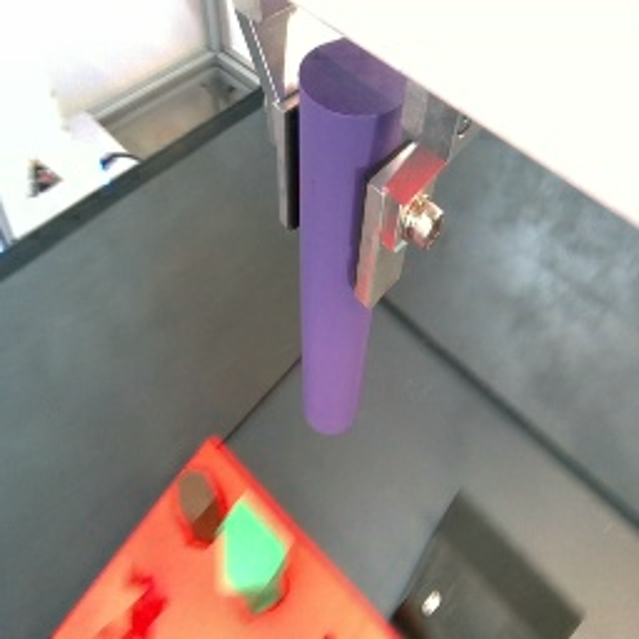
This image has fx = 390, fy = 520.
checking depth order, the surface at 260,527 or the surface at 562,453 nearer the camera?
surface at 260,527
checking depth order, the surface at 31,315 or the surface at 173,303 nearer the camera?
surface at 31,315
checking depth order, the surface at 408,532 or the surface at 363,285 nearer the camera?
surface at 363,285
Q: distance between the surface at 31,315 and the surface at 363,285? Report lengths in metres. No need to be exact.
0.31
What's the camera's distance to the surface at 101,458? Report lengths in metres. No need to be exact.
0.35
